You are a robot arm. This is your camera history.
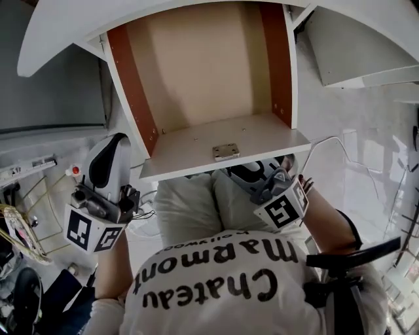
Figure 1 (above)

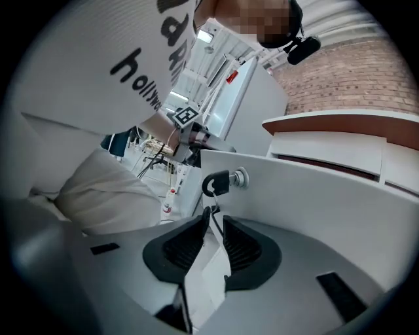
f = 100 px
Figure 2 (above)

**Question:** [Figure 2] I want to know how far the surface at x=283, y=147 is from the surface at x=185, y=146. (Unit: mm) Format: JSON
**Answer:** {"estimate_mm": 286}

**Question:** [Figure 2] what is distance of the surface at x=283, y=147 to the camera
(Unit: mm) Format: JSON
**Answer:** {"estimate_mm": 262}

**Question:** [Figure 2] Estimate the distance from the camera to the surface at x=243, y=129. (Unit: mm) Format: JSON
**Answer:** {"estimate_mm": 652}

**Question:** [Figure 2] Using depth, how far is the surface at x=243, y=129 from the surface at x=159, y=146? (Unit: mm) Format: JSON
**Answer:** {"estimate_mm": 778}

